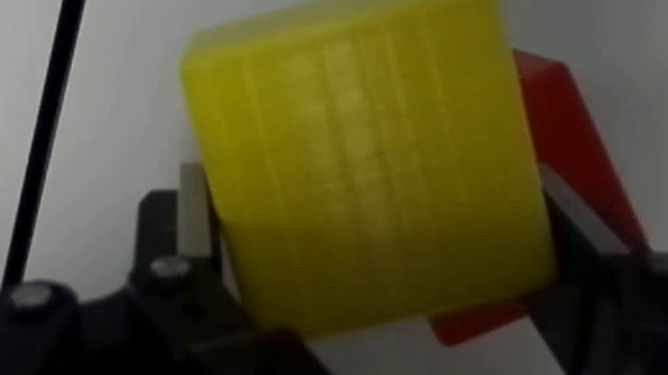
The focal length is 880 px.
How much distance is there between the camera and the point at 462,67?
5.69 inches

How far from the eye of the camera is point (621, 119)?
0.981 ft

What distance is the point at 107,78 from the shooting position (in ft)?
0.932

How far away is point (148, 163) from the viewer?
0.292 meters

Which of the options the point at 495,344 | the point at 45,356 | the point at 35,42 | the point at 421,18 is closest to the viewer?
the point at 45,356

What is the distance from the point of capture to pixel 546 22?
29.0 centimetres

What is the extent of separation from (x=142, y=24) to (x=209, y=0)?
0.024 metres

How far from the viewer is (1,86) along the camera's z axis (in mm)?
283

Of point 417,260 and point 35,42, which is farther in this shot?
point 35,42

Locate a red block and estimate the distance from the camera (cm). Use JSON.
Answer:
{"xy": [573, 147], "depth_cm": 19.7}

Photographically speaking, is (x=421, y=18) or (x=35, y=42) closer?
(x=421, y=18)

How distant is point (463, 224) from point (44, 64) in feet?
0.601

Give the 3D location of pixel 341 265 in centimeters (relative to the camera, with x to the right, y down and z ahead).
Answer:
(0.1, 1.3, 14.9)

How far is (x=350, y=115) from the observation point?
144 mm

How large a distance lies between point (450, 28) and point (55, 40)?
0.180 metres

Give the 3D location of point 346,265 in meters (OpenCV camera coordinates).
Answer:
(0.002, 0.013, 0.149)

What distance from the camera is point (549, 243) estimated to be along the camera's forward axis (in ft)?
0.508

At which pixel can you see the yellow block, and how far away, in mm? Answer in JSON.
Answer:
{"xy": [362, 135], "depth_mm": 145}

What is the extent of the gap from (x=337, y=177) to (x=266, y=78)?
0.066 feet
